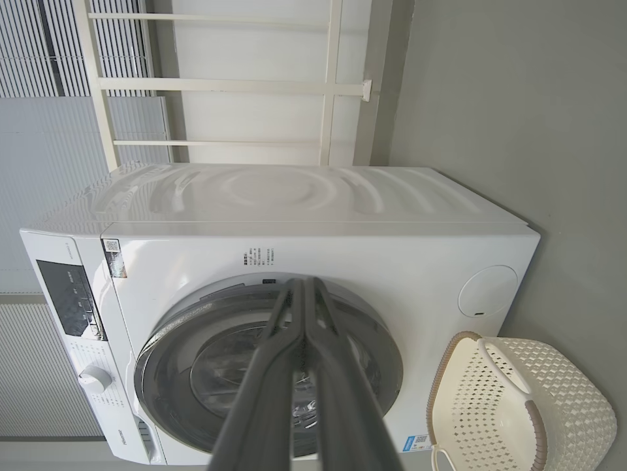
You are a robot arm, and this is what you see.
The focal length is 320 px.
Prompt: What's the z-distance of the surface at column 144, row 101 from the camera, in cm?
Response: 102.6

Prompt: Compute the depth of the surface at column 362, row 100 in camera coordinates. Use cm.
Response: 115.5

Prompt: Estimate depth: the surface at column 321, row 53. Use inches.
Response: 42.4

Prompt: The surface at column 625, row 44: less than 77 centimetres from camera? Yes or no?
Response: Yes.

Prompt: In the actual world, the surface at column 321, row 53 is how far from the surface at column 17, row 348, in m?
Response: 1.843

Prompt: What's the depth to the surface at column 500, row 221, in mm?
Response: 538

